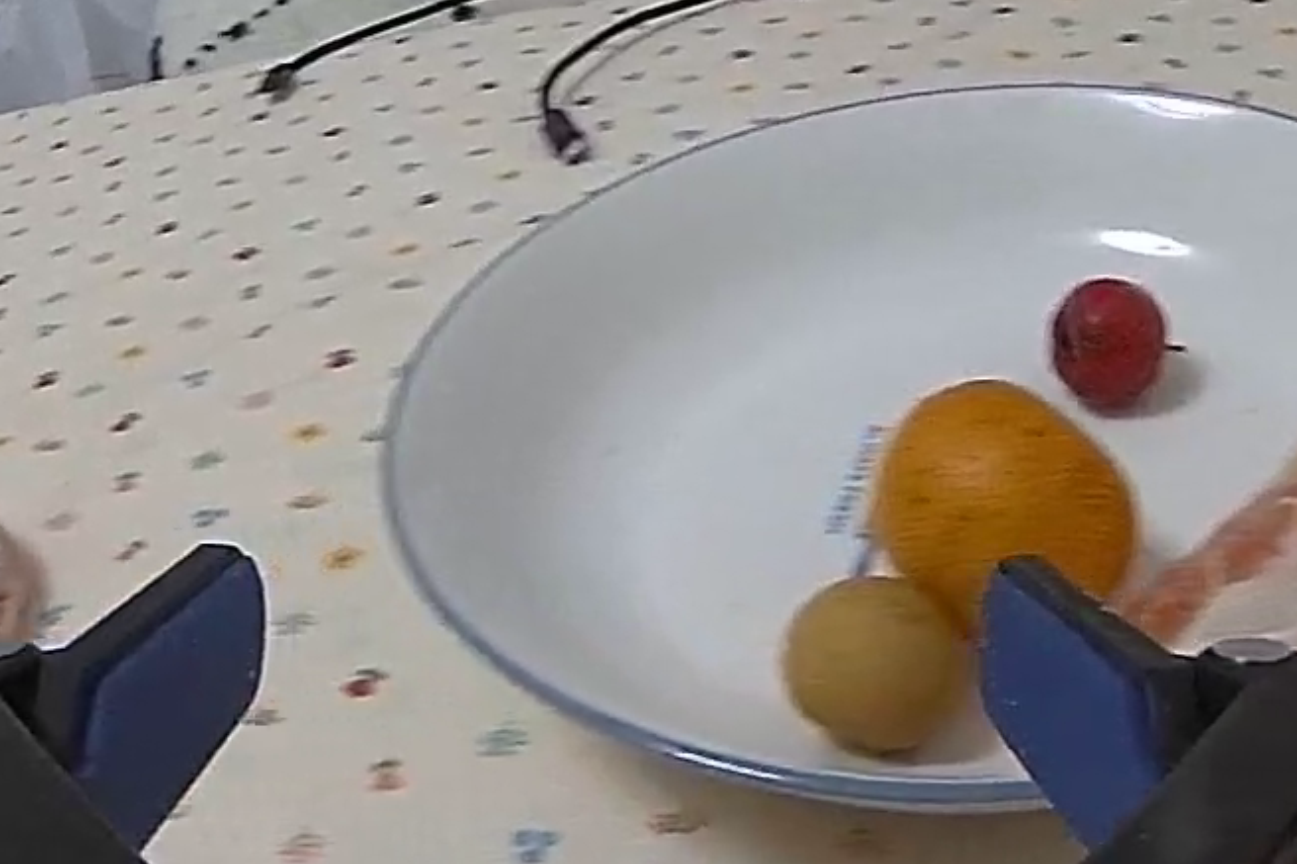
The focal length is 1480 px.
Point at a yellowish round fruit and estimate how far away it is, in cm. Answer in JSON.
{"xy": [874, 663], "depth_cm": 20.0}
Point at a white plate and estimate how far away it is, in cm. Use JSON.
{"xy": [493, 341], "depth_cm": 29.0}
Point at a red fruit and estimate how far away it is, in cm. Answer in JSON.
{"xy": [1110, 341], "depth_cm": 26.8}
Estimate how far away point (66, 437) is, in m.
0.352
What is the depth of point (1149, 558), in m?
0.237
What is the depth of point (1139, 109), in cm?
31.7
